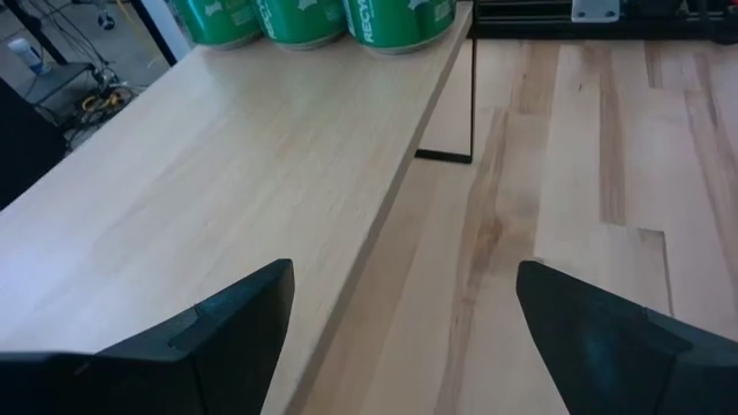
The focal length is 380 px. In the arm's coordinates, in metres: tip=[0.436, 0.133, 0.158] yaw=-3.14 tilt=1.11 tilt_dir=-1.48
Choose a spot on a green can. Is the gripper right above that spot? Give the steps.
Green can: pixel (219, 21)
Spot straight below the gripper: (412, 304)
Gap right in the image ≈ -0.109 m
Gap up in the image ≈ 0.194 m
Image right, in the arm's axes = (cos(yaw), sin(yaw)) = (cos(-3.14), sin(-3.14)) = (-1.000, -0.002)
Image up, in the arm's axes = (-sin(yaw), cos(yaw)) = (0.002, -1.000)
Move = gap right × image right + gap up × image up = -0.109 × (-1.000, -0.002) + 0.194 × (0.002, -1.000) = (0.109, -0.194) m
New position = tip + move = (0.436, 0.133) + (0.109, -0.194) = (0.545, -0.061) m
Distance to move = √(0.109² + (-0.194)²) = 0.223 m
Lined up (within 0.02 m)? 0.223 ≥ 0.02, so no
